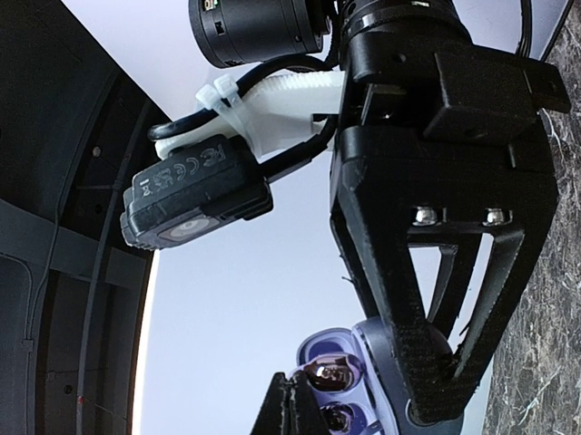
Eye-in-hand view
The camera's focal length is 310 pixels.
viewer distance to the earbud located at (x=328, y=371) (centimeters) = 8.6
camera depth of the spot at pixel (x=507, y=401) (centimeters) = 44.6
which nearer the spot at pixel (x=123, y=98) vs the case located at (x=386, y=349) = case located at (x=386, y=349)
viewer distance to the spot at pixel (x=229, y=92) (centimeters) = 8.8
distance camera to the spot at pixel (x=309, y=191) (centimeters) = 85.8
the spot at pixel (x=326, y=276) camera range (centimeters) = 77.0
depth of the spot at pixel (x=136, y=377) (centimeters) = 219.9
